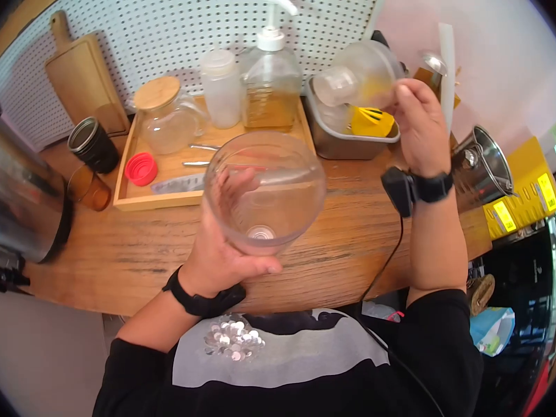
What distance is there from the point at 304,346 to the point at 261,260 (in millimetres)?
115

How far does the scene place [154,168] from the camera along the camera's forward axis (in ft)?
1.15

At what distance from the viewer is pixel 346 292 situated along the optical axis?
0.34m

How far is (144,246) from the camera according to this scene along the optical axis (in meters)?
0.32

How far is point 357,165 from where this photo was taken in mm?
421

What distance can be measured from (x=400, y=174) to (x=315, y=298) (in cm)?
23.0

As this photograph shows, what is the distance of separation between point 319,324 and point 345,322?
0.03 m

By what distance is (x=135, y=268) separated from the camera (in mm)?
305

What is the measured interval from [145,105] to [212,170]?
24.8 cm

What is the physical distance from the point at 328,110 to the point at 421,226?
318 millimetres

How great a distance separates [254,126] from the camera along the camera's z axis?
40.0 cm

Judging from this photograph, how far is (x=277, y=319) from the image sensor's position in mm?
248

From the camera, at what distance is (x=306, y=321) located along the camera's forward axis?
24.2 cm

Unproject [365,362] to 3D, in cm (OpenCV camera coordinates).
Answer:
(8.9, 15.4, 16.1)

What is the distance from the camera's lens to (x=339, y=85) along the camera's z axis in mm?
184

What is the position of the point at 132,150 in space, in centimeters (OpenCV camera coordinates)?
(-30.4, -12.3, 36.2)

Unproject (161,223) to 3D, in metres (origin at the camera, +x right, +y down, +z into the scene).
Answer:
(-0.208, 0.027, 0.342)
